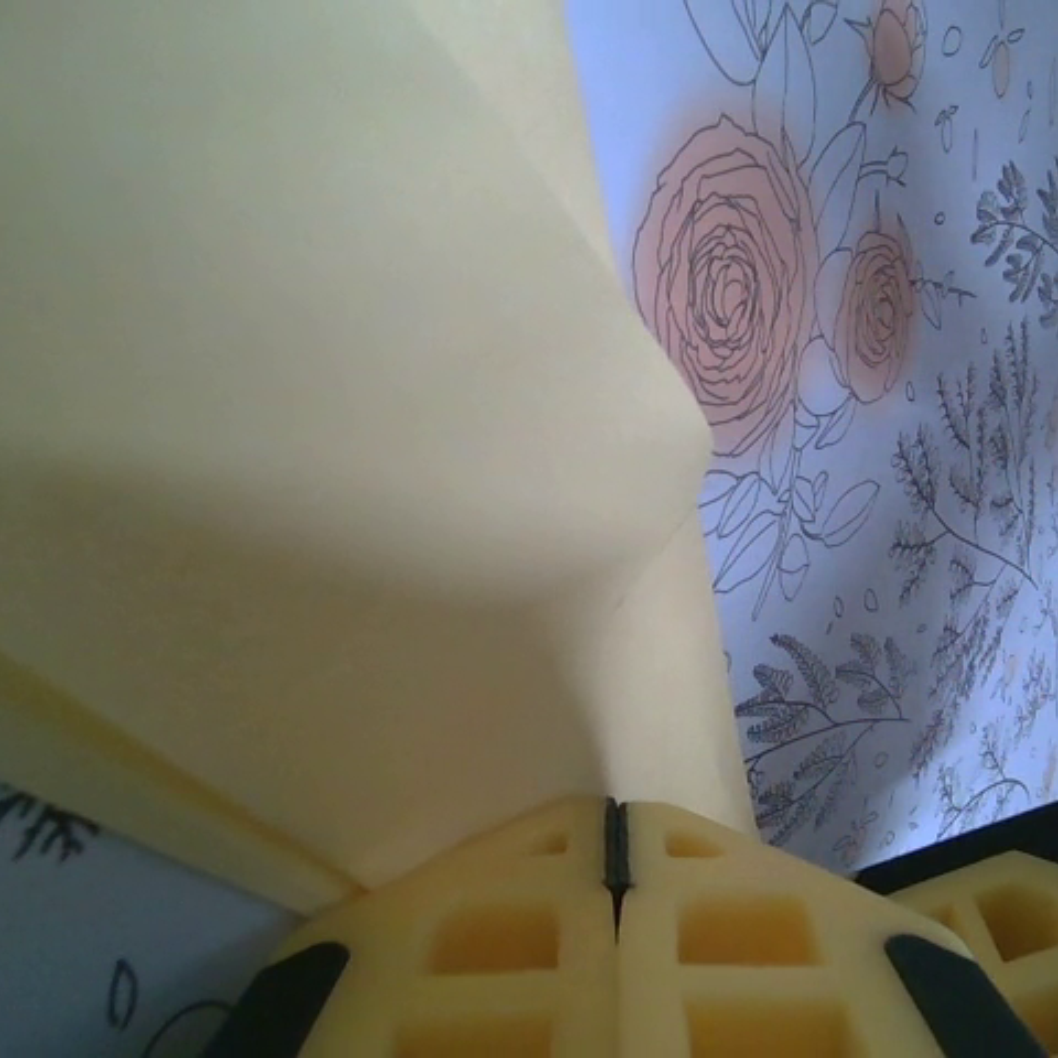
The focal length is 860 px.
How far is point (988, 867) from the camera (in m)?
0.119
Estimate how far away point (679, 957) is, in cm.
6.2
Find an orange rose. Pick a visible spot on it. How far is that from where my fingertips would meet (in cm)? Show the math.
Where the fingertips would meet: pixel (614, 844), depth ≈ 9.4 cm
Orange rose: pixel (726, 241), depth ≈ 10.0 cm
Forward = object depth − fingertip depth = 10.0 − 9.4 = 0.6 cm
Right of the fingertips ≈ 1.3 cm
Down from the fingertips ≈ -6.8 cm
Straight-line distance = √(forward² + right² + down²) = √(0.6² + 1.3² + (-6.8)²) = 6.9 cm
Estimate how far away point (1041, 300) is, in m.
0.201
